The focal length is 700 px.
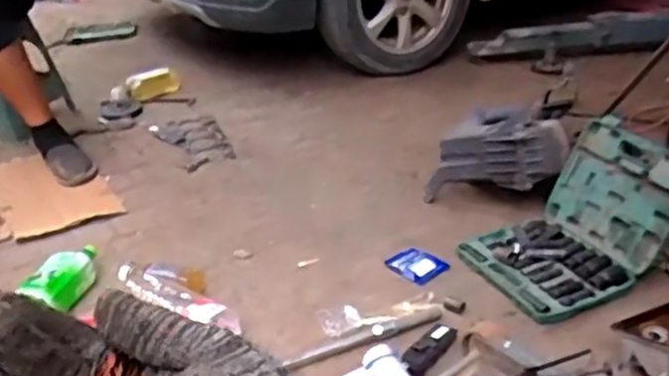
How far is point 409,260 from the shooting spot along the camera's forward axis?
4.954ft

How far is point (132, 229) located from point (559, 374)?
1.07 meters

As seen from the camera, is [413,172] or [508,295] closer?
[508,295]

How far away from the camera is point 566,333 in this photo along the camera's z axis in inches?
49.40

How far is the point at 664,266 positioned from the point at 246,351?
1.31 m

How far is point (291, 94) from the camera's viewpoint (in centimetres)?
240.2

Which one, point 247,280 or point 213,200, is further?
point 213,200

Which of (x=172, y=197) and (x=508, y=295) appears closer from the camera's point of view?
(x=508, y=295)

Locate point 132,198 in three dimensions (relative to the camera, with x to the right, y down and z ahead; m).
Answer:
(-0.497, 0.033, 1.830)

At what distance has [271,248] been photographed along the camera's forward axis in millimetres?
1597

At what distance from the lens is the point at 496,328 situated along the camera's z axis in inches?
46.03

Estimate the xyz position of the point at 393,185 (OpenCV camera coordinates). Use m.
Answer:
(0.157, -0.003, 1.823)

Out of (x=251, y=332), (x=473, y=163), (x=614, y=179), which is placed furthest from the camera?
(x=473, y=163)

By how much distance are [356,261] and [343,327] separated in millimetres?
224

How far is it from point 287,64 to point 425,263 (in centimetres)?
140.6

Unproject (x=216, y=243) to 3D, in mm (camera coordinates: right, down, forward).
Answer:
(-262, 129, 1617)

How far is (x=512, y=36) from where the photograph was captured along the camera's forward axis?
2.63m

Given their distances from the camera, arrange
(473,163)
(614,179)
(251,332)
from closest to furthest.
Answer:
(251,332), (614,179), (473,163)

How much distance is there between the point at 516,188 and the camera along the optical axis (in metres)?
1.67

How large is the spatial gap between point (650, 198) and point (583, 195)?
17.0 centimetres

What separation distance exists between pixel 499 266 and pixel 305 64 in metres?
1.32

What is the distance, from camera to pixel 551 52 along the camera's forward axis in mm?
2563

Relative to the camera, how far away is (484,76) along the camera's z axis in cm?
256.8
